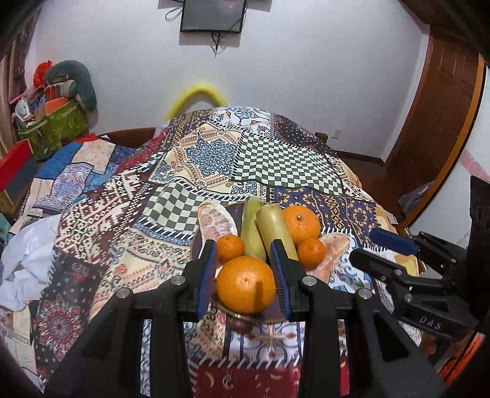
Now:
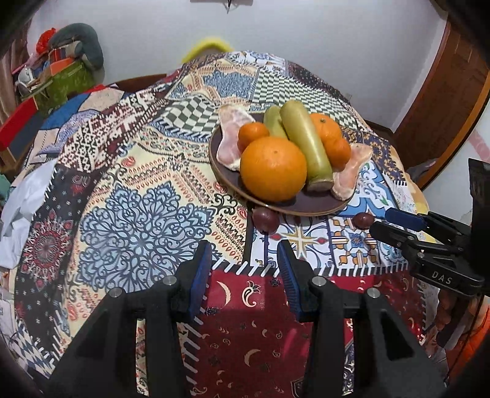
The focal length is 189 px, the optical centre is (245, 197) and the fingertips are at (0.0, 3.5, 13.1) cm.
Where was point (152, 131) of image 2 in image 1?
[138, 234]
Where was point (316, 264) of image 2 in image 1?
[283, 357]
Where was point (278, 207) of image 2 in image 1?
[250, 317]
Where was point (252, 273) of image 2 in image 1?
[230, 366]
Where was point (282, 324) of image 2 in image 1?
out of view
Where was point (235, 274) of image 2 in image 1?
[217, 367]
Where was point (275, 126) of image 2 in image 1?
[252, 228]
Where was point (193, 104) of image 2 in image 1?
[175, 194]
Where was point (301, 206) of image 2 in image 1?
[272, 311]
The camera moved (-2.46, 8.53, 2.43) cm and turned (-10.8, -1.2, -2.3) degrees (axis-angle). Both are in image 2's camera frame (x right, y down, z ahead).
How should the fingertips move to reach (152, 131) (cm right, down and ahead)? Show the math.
Match in image 1: (138, 234)
Lens distortion: too large to triangulate
Estimated depth ~ 20.7 cm
Right of the camera ~ -11.8 cm
Down from the camera ~ -8.4 cm
From the fingertips = (right, down, depth) - fingertips = (-11.8, -8.4, 20.7) - (0.0, 3.5, 13.1) = (-11.8, -11.9, 7.6) cm
Between the fingers? no
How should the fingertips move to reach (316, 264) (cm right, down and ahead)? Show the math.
Match in image 1: (283, 357)
Lens distortion: too large to triangulate
Estimated depth ~ 15.3 cm
Right of the camera ~ 6.3 cm
Down from the camera ~ 6.0 cm
From the fingertips = (right, down, depth) - fingertips = (6.3, 6.0, 15.3) - (0.0, 3.5, 13.1) = (6.3, 2.5, 2.2) cm
Between the fingers? no
